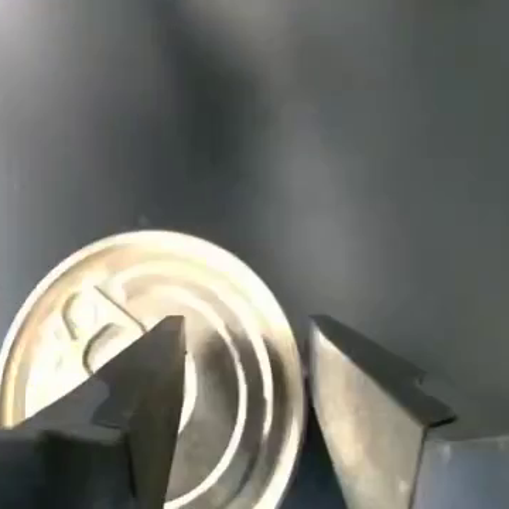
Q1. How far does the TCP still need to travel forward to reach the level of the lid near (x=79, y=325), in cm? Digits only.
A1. 2.2

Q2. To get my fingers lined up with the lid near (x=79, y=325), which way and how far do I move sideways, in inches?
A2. 1.9 left

